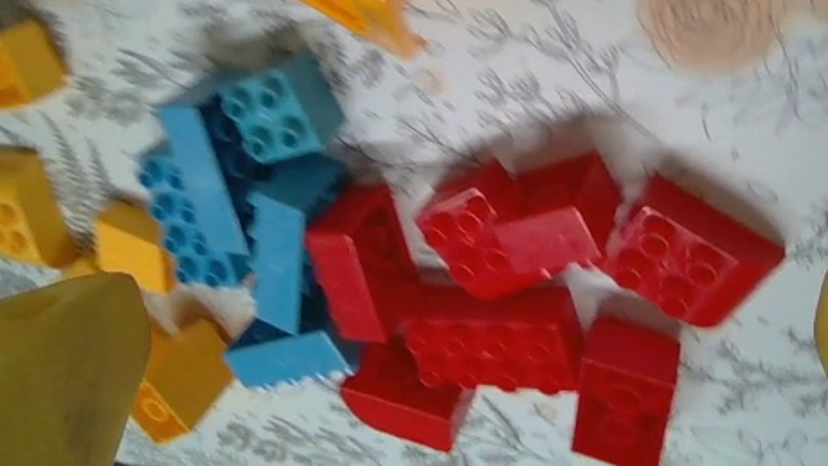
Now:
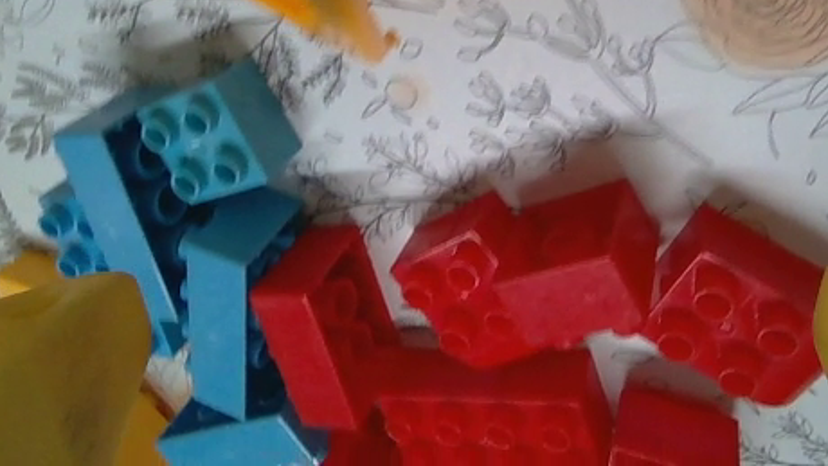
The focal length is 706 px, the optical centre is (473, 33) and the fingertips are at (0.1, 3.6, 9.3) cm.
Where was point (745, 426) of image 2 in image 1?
[687, 348]
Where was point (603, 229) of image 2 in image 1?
[575, 187]
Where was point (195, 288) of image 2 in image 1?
[262, 229]
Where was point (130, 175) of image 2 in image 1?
[215, 139]
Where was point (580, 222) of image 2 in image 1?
[559, 183]
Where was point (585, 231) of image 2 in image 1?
[563, 189]
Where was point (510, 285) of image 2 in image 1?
[505, 229]
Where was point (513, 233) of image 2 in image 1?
[509, 191]
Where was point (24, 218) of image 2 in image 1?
[117, 173]
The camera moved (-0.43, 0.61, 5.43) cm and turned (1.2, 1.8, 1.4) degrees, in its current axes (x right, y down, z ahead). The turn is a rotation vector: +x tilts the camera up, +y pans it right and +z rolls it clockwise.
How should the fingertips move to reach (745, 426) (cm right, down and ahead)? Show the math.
Match in image 1: (687, 348)
Lens distortion: small
Corrected for the turn = (687, 348) rotated by (-1.2, -1.8, -1.4) degrees = (673, 358)
Parallax in x = 673 - 745 = -72 px
Pixels from centre = 673 - 473 = 200 px
Depth = (focal length * move right - pixels from centre * move ahead) / parallax = (706 * (-0.43) - 200 * 5.43) / (-72) = (-303.58 - 1086) / (-72) = -1389.58 / (-72) = 19.3 cm
Right of the camera ~ 7.6 cm
Down from the camera ~ 10.9 cm
Offset = (right, down, depth) - fingertips = (7.6, 10.9, 19.3) - (0.1, 3.6, 9.3) = (7.5, 7.3, 10.0) cm
Between the fingers? no
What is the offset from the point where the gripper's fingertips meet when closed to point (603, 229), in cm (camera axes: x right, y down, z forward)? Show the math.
Match in image 1: (575, 187)
Lens distortion: small
Corrected for the turn = (575, 187) rotated by (-1.2, -1.8, -1.4) degrees = (557, 200)
Parallax in x = 557 - 603 = -46 px
Pixels from centre = 557 - 473 = 84 px
Depth = (focal length * move right - pixels from centre * move ahead) / parallax = (706 * (-0.43) - 84 * 5.43) / (-46) = (-303.58 - 456.12) / (-46) = -759.7 / (-46) = 16.5 cm
Right of the camera = (x - centre x) * depth / focal length = (603 - 473) * 16.5 / 706 = 3.0 cm
Down from the camera = (y - centre y) * depth / focal length = (229 - 33) * 16.5 / 706 = 4.6 cm
Offset = (right, down, depth) - fingertips = (3.0, 4.6, 16.5) - (0.1, 3.6, 9.3) = (2.9, 1.0, 7.2) cm
Between the fingers? no
